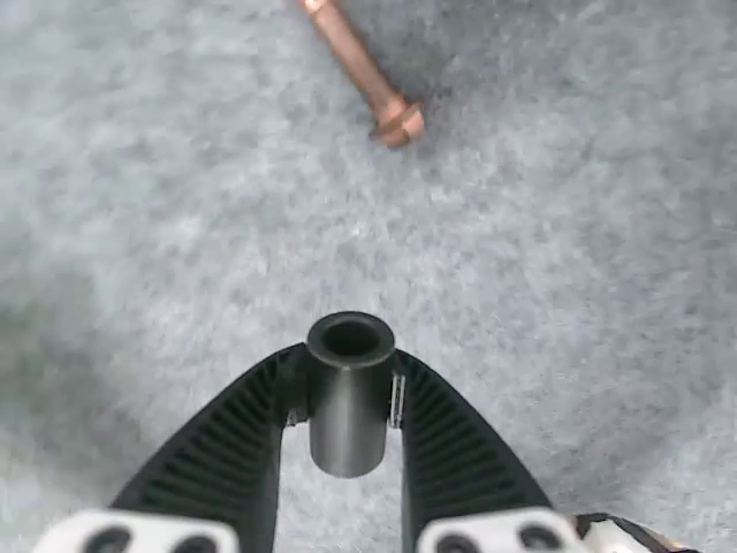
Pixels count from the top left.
### What's the length of the vector from the point at <704, 514> to the point at <147, 384>, in cm? Round it. Number only.
28

### Let me know the depth of the point at <433, 190>. [cm] Round it. Number only.
18

### Say whether the point at <274, 251> sits closer to the lens than the point at <82, 476> does.
Yes.

### From where this photo was taken, how far away is the point at <648, 239>, in cm? Round it. Number only.
19

### Estimate the camera's range to the point at <704, 514>. [cm] Round it. Number only.
26

